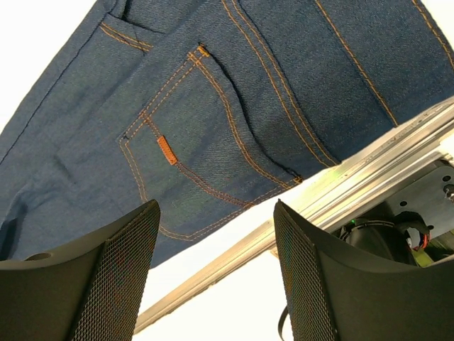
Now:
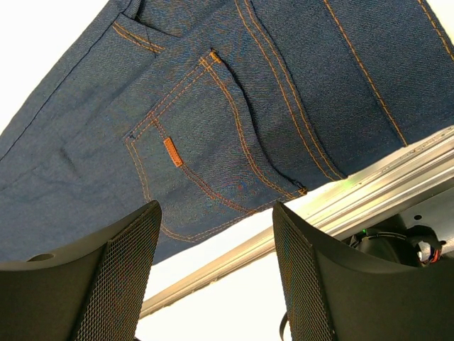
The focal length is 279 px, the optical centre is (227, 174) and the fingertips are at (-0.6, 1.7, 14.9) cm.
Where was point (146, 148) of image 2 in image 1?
[140, 148]
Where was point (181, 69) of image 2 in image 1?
[170, 66]
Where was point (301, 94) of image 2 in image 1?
[289, 80]
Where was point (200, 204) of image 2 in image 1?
[196, 200]
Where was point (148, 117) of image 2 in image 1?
[141, 116]
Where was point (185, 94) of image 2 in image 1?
[176, 90]
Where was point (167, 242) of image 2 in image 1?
[166, 242]
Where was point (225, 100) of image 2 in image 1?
[215, 93]
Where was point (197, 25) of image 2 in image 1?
[184, 21]
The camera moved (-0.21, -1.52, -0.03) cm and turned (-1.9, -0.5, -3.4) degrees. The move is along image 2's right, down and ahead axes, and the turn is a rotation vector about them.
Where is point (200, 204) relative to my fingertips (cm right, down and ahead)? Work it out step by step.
Match in image 1: (196, 200)
Lens distortion: small
Corrected for the turn = (196, 200) rotated by (1.9, 0.5, 3.4) degrees = (197, 189)
Shift in y = 189 − 204 = -15 px
Pixels from centre = 189 − 174 = 15 px
Depth = (focal length × move down − pixels from centre × move ahead) ÷ shift = (279 × (-1.52) − 15 × (-0.03)) ÷ (-15) = (-424.08 − (-0.45)) ÷ (-15) = -423.63 ÷ (-15) = 28.2 cm
Right of the camera = (x − centre x) × depth ÷ focal length = (200 − 227) × 28.2 ÷ 279 = -2.7 cm
Down from the camera = (y − centre y) × depth ÷ focal length = (204 − 174) × 28.2 ÷ 279 = 3.0 cm
Offset = (right, down, depth) − fingertips = (-2.7, 3.0, 28.2) − (-0.6, 1.7, 14.9) = (-2.1, 1.3, 13.3) cm
Between the fingers? no
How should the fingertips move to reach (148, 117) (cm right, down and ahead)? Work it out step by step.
Match in image 1: (141, 116)
Lens distortion: small
Corrected for the turn = (141, 116) rotated by (1.9, 0.5, 3.4) degrees = (147, 101)
Shift in y = 101 − 117 = -16 px
Pixels from centre = 101 − 174 = -73 px
Depth = (focal length × move down − pixels from centre × move ahead) ÷ shift = (279 × (-1.52) − (-73) × (-0.03)) ÷ (-16) = (-424.08 − 2.19) ÷ (-16) = -426.27 ÷ (-16) = 26.6 cm
Right of the camera = (x − centre x) × depth ÷ focal length = (148 − 227) × 26.6 ÷ 279 = -7.5 cm
Down from the camera = (y − centre y) × depth ÷ focal length = (117 − 174) × 26.6 ÷ 279 = -5.4 cm
Offset = (right, down, depth) − fingertips = (-7.5, -5.4, 26.6) − (-0.6, 1.7, 14.9) = (-6.9, -7.1, 11.7) cm
Between the fingers? no
